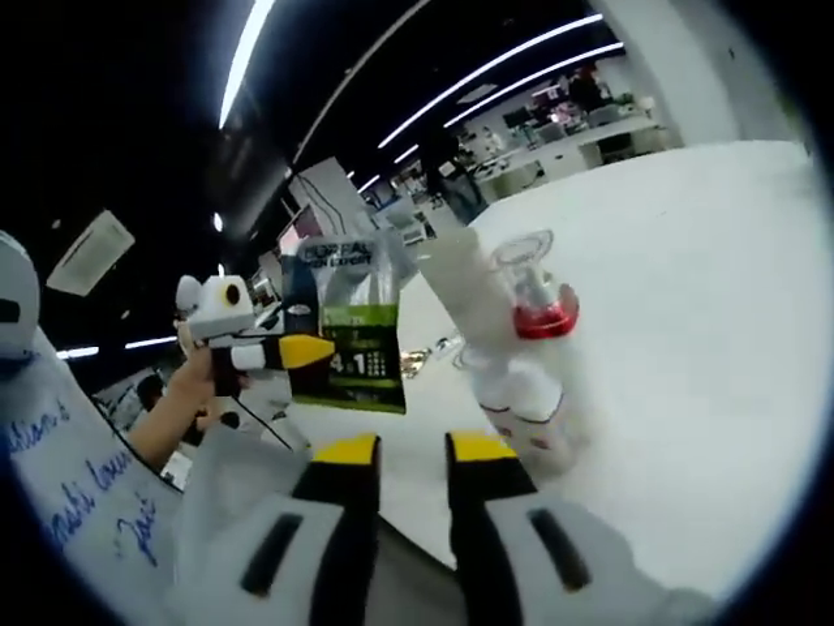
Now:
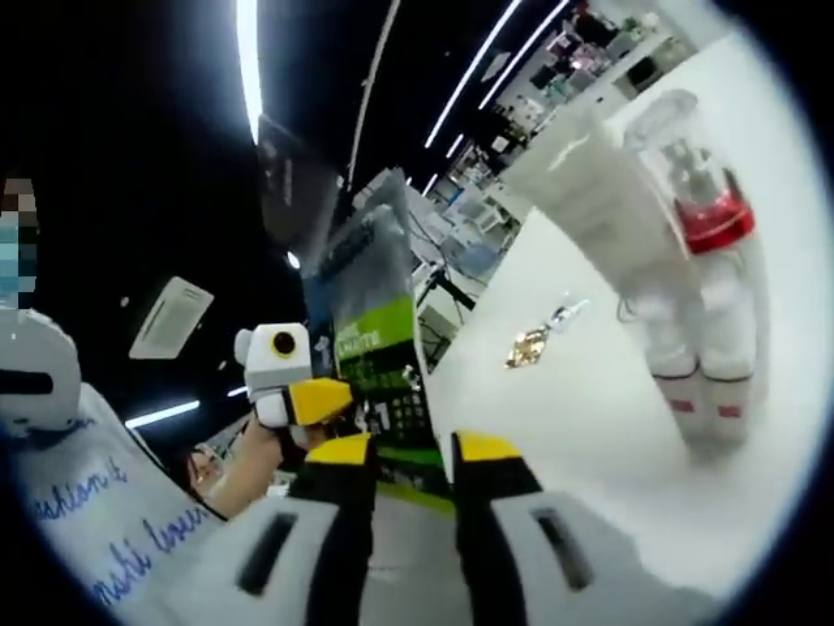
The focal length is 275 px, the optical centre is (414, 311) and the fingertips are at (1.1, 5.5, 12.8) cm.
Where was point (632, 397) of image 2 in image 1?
[478, 418]
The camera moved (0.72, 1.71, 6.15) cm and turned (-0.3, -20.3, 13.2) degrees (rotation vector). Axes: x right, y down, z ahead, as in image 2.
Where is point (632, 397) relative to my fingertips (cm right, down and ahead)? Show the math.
Match in image 1: (478, 418)
Lens distortion: too large to triangulate
Estimated depth ≈ 15.6 cm
Right of the camera ≈ 17.0 cm
Down from the camera ≈ 6.7 cm
From the fingertips = (right, down, depth) − fingertips = (17.0, 6.7, 15.6) − (1.1, 5.5, 12.8) = (15.9, 1.2, 2.8) cm
If I closed now, would that point be between the fingertips? no
